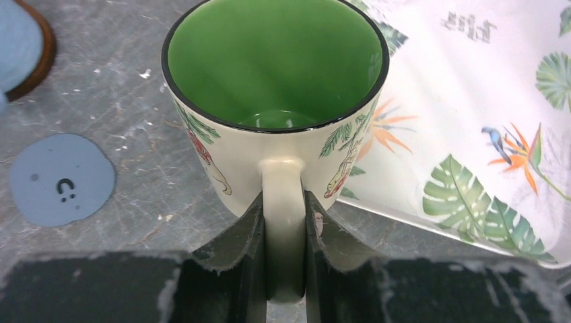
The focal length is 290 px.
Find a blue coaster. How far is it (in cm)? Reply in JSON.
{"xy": [62, 171], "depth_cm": 25.9}
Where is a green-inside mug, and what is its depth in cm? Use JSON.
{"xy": [276, 63], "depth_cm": 18.4}
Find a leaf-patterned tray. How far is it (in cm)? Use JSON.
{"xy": [460, 171], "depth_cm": 28.8}
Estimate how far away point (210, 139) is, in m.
0.118
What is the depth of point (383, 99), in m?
0.296
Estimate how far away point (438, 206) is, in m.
0.280
